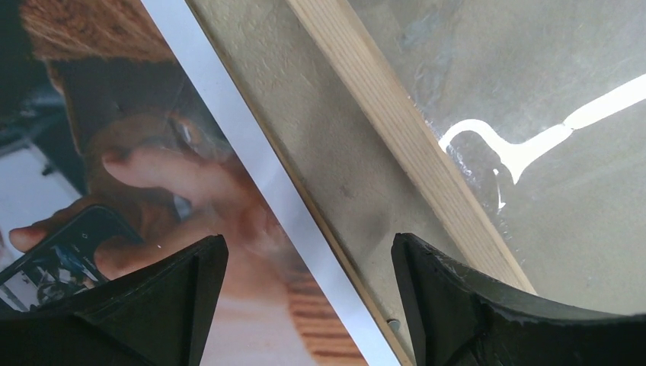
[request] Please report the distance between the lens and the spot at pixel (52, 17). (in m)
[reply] 0.139 m
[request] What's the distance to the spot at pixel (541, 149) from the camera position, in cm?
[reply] 15.0 cm
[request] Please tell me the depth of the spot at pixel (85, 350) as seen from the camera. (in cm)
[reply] 6.2 cm
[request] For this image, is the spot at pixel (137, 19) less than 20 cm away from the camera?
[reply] yes
